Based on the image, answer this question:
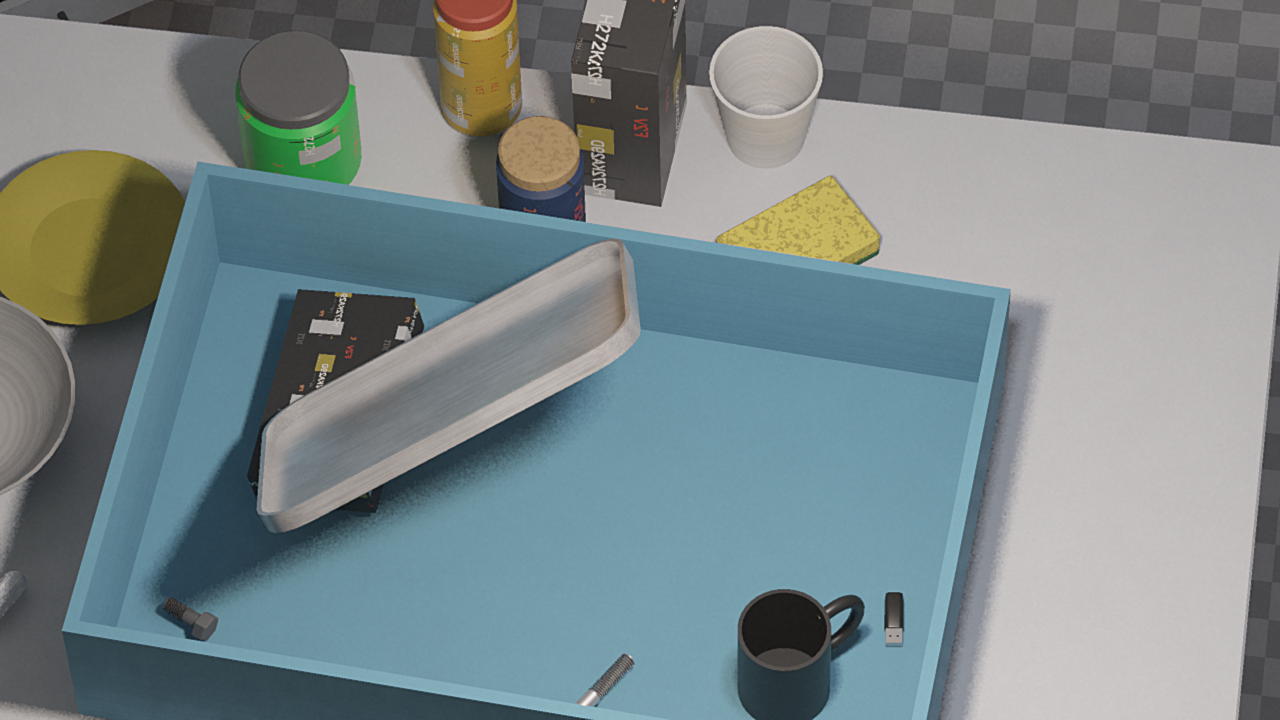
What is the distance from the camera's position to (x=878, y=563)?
13.707 ft

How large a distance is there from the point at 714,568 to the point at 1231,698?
382 millimetres

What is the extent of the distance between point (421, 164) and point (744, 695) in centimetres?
52.9

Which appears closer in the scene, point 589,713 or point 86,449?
point 589,713

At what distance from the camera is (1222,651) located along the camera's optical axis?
4138 mm

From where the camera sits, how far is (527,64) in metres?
5.45

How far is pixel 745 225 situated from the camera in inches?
169.66

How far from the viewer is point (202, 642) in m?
4.02

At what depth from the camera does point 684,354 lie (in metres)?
4.28

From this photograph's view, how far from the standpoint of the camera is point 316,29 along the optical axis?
5.47 m

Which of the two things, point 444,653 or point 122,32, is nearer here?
point 444,653

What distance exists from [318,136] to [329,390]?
20.5 cm

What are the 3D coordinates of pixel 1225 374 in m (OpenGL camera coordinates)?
(0.430, -0.011, -4.262)

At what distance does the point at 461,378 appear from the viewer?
4.09 metres

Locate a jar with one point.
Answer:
(299, 109)

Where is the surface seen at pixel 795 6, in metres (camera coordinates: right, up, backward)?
(0.147, 0.334, -5.479)

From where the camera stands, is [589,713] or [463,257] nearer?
[589,713]

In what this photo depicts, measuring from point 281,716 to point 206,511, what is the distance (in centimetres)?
21.0

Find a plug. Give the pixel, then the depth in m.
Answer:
[893, 618], 4.144 m
